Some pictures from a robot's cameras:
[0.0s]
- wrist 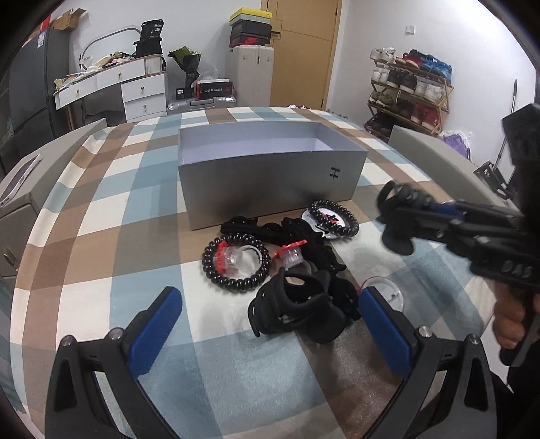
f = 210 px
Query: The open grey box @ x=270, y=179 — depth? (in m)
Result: 0.171 meters
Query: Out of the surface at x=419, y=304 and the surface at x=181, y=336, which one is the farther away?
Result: the surface at x=419, y=304
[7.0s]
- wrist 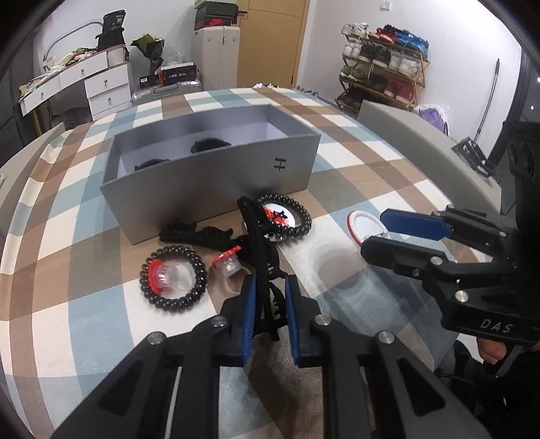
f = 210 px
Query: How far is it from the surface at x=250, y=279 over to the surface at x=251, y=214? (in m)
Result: 0.043 meters
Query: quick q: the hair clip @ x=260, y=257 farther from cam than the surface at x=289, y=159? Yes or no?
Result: no
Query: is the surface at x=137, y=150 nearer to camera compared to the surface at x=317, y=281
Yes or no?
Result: no
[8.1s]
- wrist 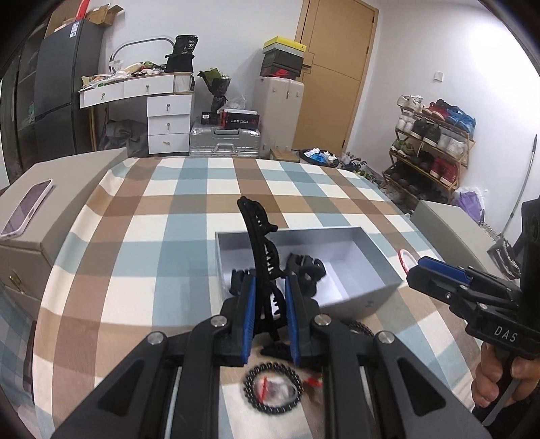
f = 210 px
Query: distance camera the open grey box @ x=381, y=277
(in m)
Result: 0.217 meters
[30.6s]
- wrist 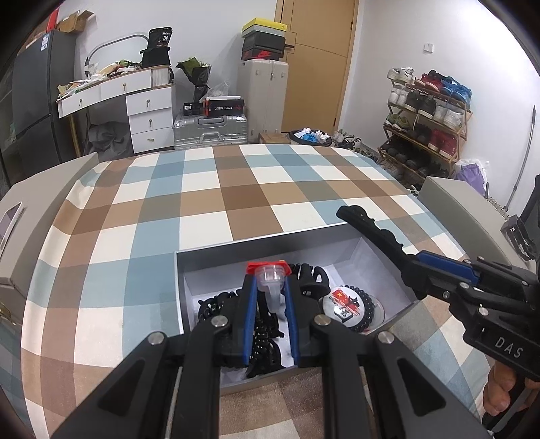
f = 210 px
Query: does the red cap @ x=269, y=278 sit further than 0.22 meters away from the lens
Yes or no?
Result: no
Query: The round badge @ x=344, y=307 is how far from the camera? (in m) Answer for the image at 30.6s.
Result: 0.166 meters
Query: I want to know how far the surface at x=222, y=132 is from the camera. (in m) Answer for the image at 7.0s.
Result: 0.218 meters
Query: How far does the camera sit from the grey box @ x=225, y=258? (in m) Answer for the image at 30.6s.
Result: 0.159 meters
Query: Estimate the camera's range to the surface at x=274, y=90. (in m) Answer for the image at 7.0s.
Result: 0.511 meters
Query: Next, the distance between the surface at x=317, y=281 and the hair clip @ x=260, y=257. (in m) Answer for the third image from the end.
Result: 0.054 meters
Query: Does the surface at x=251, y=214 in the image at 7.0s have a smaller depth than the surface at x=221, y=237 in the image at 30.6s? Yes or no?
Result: yes
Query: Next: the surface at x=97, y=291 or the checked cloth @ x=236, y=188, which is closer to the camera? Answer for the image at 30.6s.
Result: the surface at x=97, y=291
